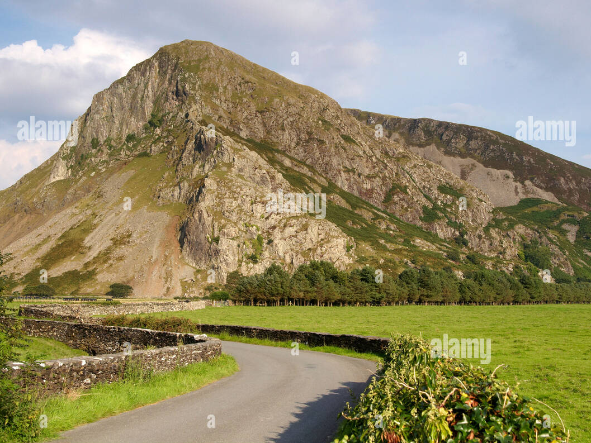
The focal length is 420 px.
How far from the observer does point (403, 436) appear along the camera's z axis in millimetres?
5174

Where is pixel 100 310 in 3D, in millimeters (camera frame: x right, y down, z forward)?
(-28337, 12986, 60281)

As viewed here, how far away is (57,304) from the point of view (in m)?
62.2

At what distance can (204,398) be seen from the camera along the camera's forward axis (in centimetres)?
1434

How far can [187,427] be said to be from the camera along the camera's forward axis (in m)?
10.4

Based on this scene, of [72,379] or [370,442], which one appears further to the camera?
[72,379]

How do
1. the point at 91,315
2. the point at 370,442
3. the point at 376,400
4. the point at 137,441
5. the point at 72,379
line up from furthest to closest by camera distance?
the point at 91,315, the point at 72,379, the point at 137,441, the point at 376,400, the point at 370,442

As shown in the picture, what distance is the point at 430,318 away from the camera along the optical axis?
196 feet

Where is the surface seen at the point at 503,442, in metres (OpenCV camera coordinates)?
(2.28, 2.43, 4.50)

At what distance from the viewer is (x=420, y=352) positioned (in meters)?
9.51

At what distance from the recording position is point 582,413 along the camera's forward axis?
12.5 meters

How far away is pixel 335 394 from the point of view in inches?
606

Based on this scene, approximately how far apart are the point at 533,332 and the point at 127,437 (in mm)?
39076

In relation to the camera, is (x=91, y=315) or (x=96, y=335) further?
(x=91, y=315)

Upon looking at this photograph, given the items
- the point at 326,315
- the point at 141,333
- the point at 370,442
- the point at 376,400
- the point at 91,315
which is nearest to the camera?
the point at 370,442

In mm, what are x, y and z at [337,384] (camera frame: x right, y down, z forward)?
(1773, 6880, 17397)

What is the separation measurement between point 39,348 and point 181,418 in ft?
74.7

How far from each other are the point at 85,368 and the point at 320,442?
8.63m

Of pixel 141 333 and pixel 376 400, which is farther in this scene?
pixel 141 333

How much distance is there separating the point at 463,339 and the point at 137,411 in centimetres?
2580

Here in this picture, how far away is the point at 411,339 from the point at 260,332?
83.0 feet

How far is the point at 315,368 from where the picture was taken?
21429 mm

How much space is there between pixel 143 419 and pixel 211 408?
2221 mm
